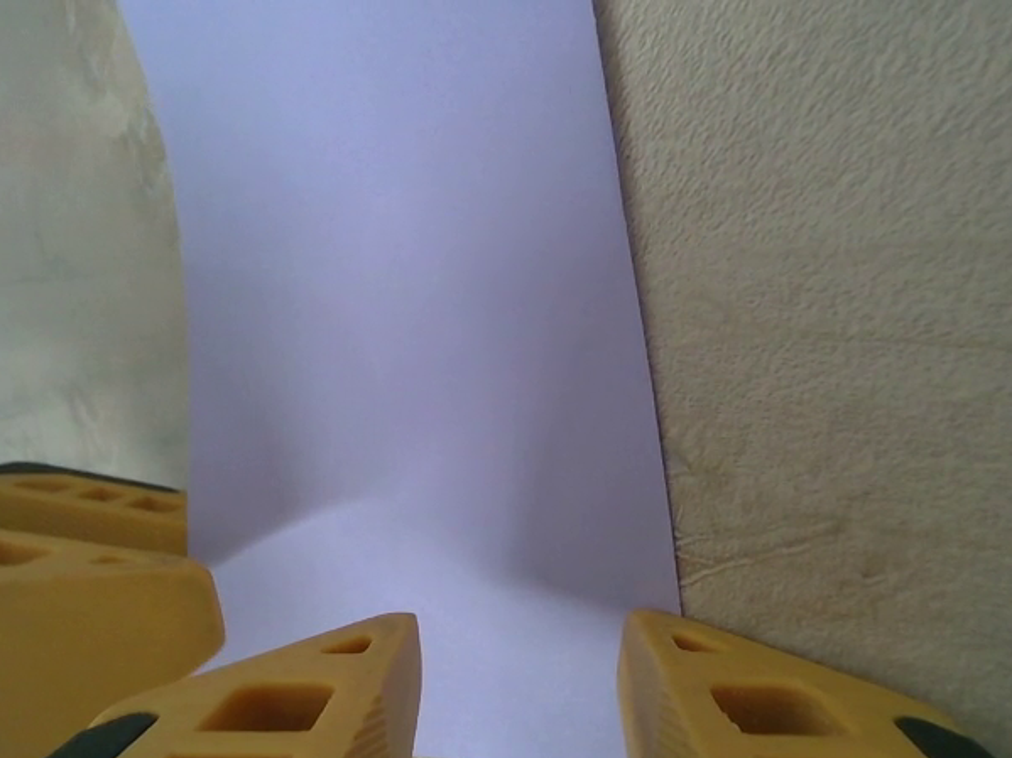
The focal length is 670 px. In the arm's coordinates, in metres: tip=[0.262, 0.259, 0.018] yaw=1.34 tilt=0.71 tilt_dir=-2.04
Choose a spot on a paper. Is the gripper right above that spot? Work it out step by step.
Paper: at (426, 422)
Where the gripper would land: (562, 613)
Gap right in the picture ≈ -0.027 m
Gap up in the picture ≈ 0.024 m
Picture right, in the arm's axes = (cos(yaw), sin(yaw)) = (cos(1.34), sin(1.34)) = (0.229, 0.973)
Picture up, in the arm's axes = (-sin(yaw), cos(yaw)) = (-0.973, 0.229)
Move = gap right × picture right + gap up × picture up = -0.027 × (0.229, 0.973) + 0.024 × (-0.973, 0.229) = (-0.030, -0.021) m
Target = tip + move = (0.262, 0.259) + (-0.030, -0.021) = (0.232, 0.238) m
Distance to move = √((-0.030)² + (-0.021)²) = 0.037 m
Lined up (within 0.02 m)? 0.037 ≥ 0.02, so no
